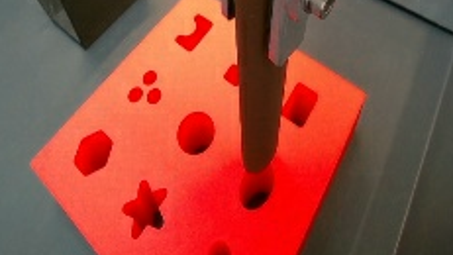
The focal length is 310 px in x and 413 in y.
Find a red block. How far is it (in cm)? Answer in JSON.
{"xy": [197, 242], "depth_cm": 23.8}
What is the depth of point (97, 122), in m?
0.29
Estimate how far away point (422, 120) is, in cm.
33.6
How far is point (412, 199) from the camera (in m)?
0.29
